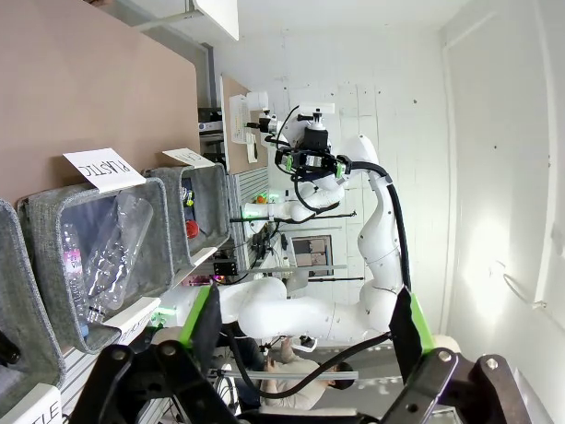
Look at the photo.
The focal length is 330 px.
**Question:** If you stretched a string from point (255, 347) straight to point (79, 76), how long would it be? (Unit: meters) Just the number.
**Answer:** 1.99

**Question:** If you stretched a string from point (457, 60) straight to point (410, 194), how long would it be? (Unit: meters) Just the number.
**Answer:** 1.51

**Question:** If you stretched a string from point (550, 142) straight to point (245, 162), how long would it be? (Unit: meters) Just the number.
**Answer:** 1.93

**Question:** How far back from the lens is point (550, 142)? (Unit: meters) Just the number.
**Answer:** 1.43

